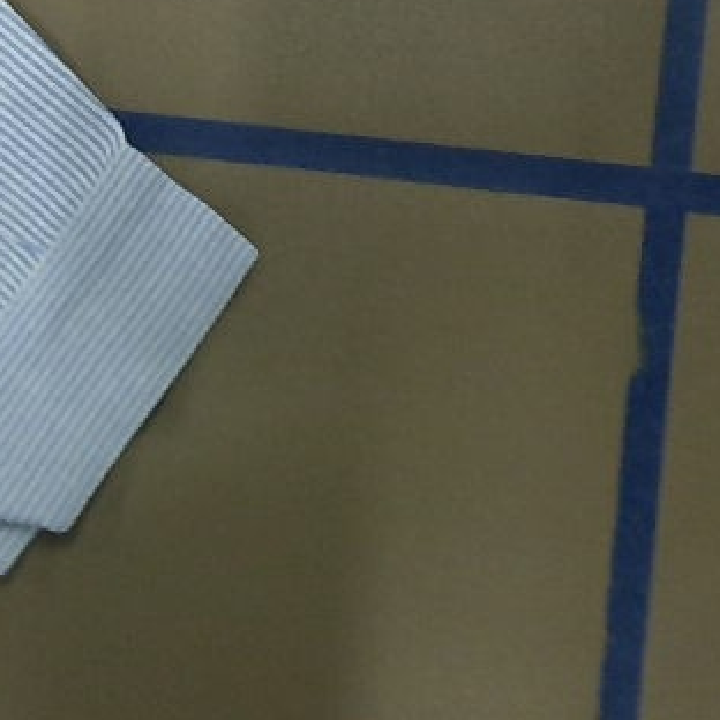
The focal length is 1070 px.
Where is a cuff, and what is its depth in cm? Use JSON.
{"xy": [86, 351], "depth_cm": 26.8}
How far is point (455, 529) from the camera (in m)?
0.263
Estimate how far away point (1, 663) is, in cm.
26.9
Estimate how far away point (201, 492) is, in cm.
26.8
